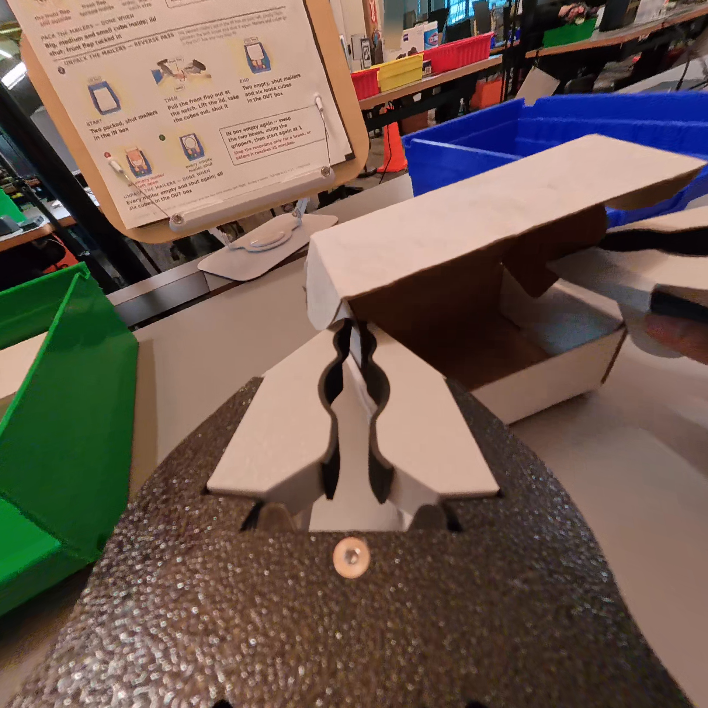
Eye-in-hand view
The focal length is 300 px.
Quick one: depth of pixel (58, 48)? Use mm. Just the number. 312
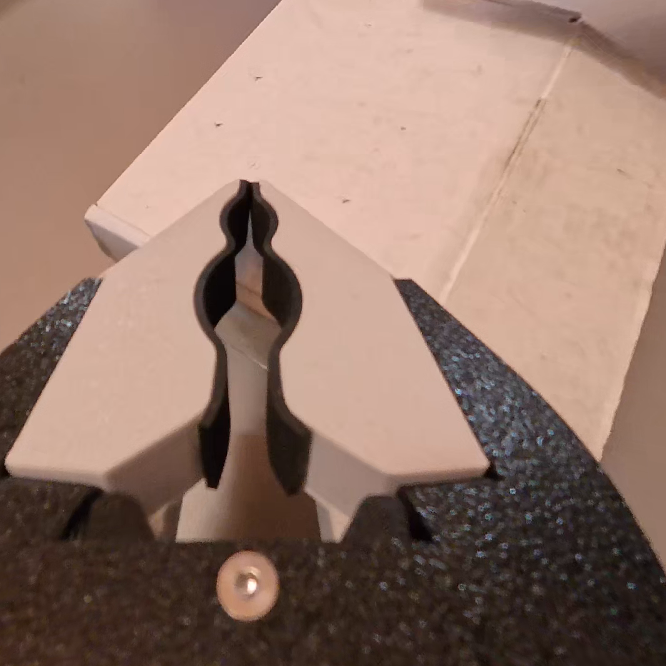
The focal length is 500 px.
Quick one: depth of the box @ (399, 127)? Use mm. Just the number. 157
